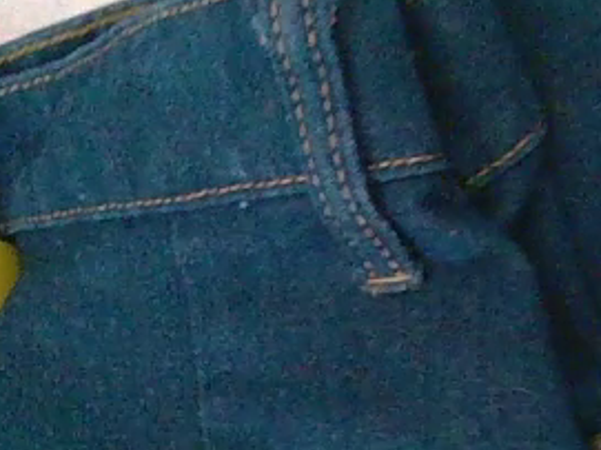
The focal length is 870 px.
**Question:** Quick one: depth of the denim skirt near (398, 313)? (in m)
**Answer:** about 0.165 meters

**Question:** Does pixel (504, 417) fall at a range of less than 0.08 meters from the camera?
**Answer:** no

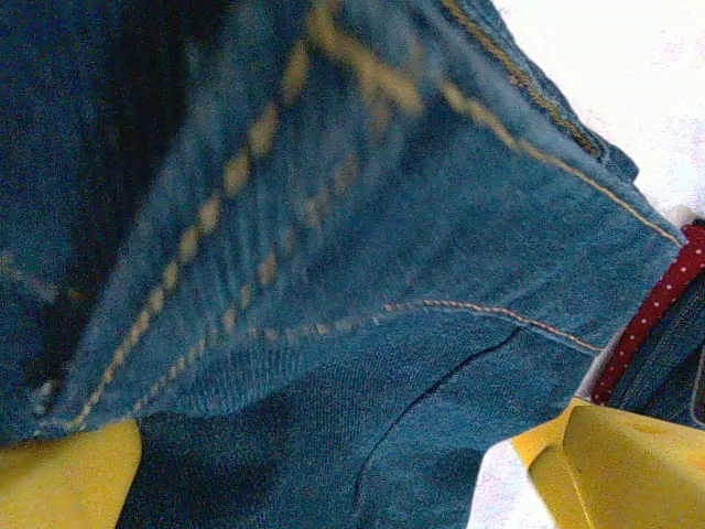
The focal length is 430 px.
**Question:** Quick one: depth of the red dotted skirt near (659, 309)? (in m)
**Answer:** about 0.351 meters

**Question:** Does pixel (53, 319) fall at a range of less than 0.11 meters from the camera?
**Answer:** yes

